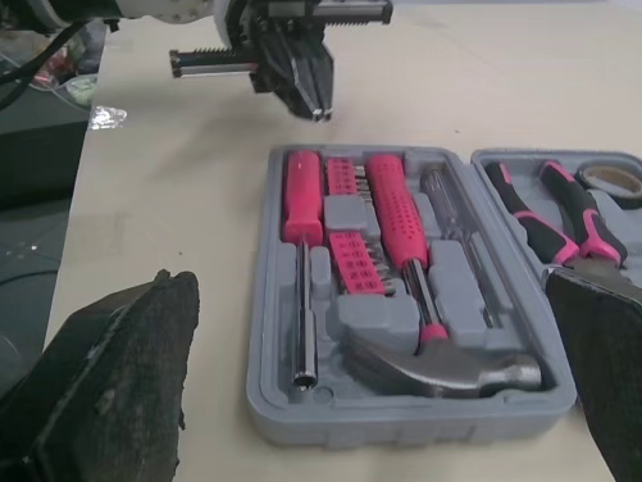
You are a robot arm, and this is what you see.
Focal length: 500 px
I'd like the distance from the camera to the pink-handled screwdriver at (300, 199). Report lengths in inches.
Maybe 10.3 inches.

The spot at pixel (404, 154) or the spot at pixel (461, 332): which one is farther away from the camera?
It would be the spot at pixel (404, 154).

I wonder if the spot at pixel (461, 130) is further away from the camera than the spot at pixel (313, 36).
Yes.

